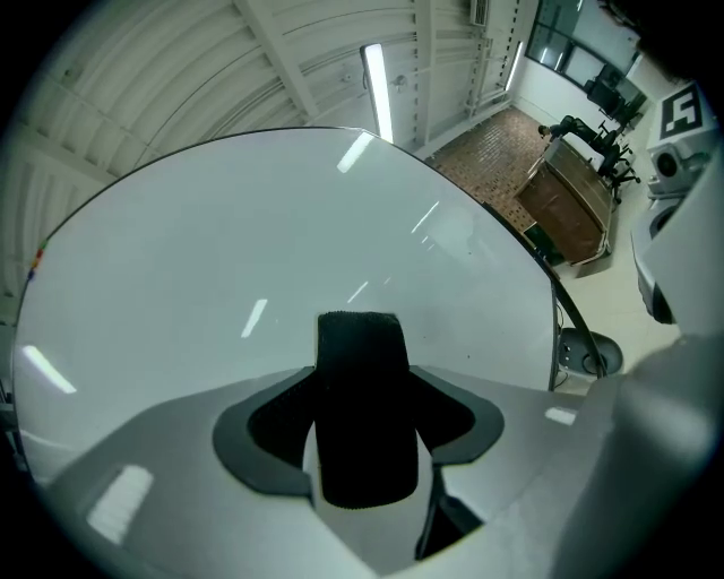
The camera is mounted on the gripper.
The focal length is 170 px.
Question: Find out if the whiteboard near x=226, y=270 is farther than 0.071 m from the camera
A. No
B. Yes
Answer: B

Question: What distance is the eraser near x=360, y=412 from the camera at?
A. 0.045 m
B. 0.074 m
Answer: B

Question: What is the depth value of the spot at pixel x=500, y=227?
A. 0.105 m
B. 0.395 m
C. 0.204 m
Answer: B

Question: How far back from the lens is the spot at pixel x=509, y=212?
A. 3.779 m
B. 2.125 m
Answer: B

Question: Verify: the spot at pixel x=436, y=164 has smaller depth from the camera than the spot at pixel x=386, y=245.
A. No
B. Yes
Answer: A

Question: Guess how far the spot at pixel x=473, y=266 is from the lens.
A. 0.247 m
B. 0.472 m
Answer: A

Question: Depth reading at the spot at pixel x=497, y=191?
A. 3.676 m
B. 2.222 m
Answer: B

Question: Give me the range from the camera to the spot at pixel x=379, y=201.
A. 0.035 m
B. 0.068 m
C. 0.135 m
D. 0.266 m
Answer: D

